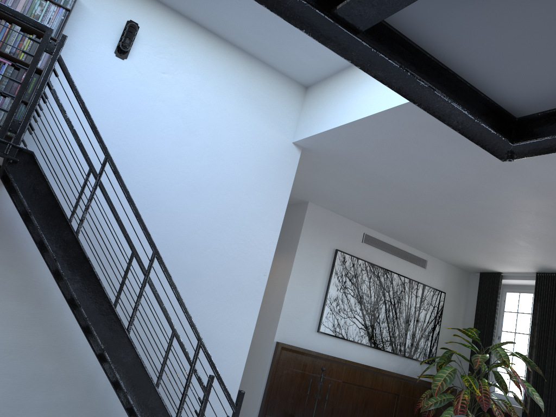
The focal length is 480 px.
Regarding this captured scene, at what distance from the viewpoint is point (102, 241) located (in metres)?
4.13

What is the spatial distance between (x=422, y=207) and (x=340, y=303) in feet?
6.91

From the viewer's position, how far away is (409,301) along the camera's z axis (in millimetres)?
8154

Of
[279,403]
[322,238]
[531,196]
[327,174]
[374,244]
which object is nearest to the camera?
[531,196]

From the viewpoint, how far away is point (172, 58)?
4.66 meters

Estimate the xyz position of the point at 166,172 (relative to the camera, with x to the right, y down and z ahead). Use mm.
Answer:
(-1043, -152, 4499)

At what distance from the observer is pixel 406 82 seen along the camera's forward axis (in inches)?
42.5

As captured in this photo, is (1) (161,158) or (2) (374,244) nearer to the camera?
(1) (161,158)

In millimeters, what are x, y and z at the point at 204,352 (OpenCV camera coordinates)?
(-547, 1220, 3604)

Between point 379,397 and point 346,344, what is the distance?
110cm

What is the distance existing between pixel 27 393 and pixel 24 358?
0.27 meters

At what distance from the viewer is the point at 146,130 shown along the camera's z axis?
4.45 m

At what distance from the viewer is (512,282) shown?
27.8 feet

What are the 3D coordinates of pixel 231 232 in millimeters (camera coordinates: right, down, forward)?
(-467, 432, 4782)

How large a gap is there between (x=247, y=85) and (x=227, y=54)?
37 cm

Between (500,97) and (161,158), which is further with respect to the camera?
(161,158)

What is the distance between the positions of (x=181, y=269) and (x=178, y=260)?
84mm

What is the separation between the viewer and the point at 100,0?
14.3ft

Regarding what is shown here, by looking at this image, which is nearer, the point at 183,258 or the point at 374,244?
the point at 183,258

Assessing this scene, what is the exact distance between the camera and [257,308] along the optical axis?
4842mm

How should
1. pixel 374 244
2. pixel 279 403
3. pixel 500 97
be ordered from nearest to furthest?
pixel 500 97, pixel 279 403, pixel 374 244

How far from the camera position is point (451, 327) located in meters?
8.68

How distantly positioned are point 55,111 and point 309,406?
5252 millimetres
